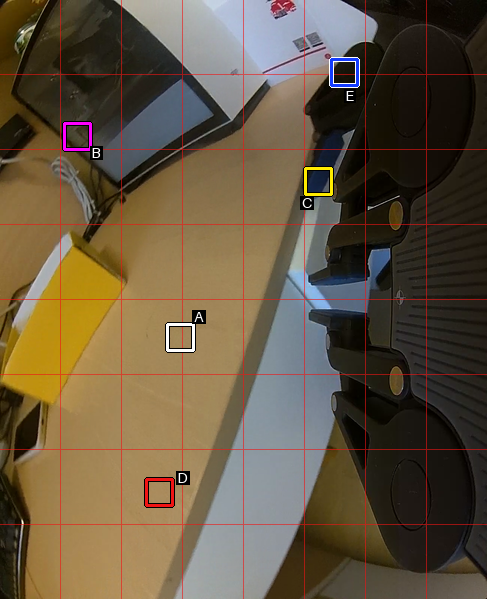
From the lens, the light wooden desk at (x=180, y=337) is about 19.0 centimetres away.
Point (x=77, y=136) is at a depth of 44.6 centimetres.
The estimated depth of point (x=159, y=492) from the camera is 12.9 centimetres.
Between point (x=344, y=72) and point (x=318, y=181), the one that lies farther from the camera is point (x=318, y=181).
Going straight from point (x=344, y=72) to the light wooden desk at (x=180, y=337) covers 21.8 centimetres.
